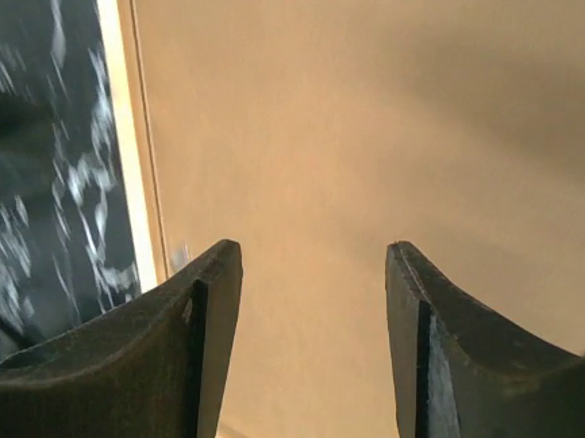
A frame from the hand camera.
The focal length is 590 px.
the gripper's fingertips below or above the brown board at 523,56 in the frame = below
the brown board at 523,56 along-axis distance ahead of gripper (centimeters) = 6
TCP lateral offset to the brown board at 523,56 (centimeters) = right: 6
